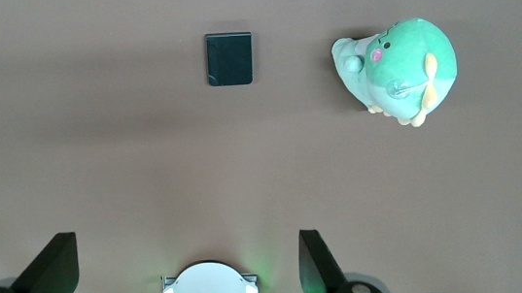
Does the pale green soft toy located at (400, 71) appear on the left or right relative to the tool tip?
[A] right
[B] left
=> [A]
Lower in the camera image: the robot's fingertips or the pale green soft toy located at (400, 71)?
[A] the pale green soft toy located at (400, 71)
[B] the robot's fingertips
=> [B]
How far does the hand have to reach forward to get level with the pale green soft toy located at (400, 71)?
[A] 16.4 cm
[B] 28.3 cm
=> [B]
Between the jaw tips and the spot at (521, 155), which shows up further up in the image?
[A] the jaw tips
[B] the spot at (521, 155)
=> [B]
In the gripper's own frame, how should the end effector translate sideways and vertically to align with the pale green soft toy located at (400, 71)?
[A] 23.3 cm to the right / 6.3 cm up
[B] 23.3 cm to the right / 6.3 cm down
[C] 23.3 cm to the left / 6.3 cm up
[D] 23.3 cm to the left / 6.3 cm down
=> [A]
